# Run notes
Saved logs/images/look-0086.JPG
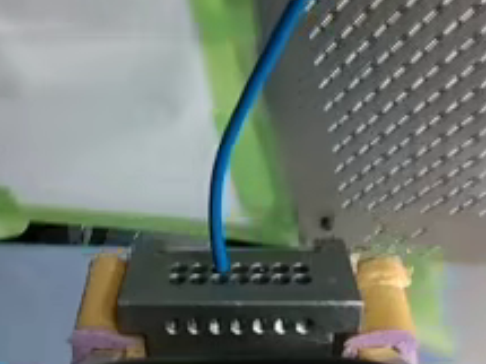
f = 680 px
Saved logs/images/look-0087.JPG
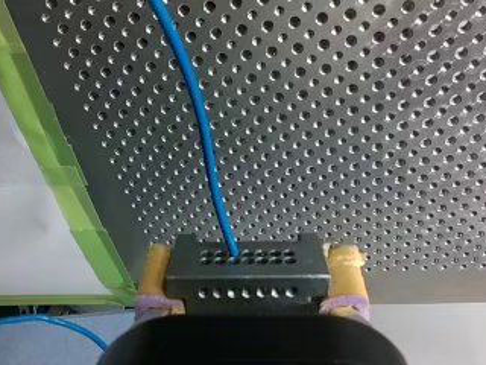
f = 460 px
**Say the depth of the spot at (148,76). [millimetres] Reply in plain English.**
Somewhere near 386 mm.

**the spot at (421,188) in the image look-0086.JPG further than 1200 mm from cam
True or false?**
false

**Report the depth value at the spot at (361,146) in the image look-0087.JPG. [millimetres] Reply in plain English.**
Close to 408 mm.

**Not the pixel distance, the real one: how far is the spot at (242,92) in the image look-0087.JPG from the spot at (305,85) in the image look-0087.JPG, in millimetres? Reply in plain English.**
Approximately 54 mm.

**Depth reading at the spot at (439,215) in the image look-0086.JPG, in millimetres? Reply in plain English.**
Looks like 514 mm.

